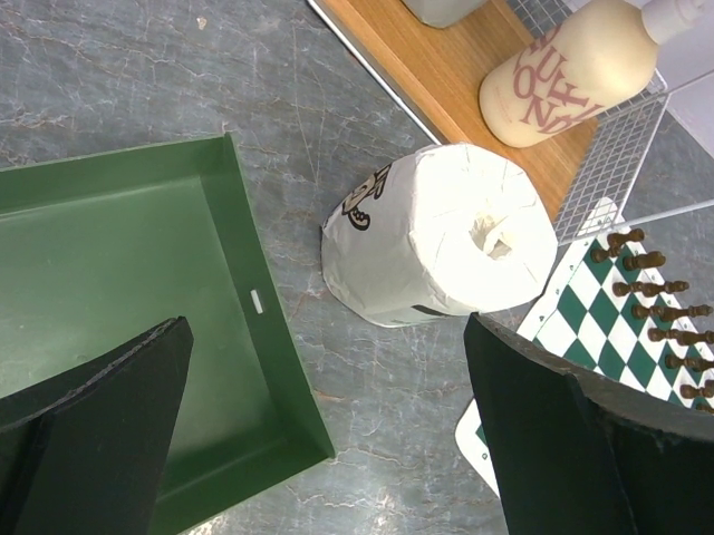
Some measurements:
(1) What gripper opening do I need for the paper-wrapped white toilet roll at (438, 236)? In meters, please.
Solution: approx. 0.092 meters
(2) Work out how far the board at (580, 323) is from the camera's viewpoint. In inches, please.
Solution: approx. 18.1 inches
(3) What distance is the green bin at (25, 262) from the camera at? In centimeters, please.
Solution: approx. 25.5 centimeters
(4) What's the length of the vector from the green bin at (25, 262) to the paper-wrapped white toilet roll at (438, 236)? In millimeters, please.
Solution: approx. 220 millimeters
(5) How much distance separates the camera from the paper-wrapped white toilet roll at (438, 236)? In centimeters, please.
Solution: approx. 25.3 centimeters
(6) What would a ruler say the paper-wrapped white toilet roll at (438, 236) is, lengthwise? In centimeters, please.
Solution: approx. 14.3 centimeters
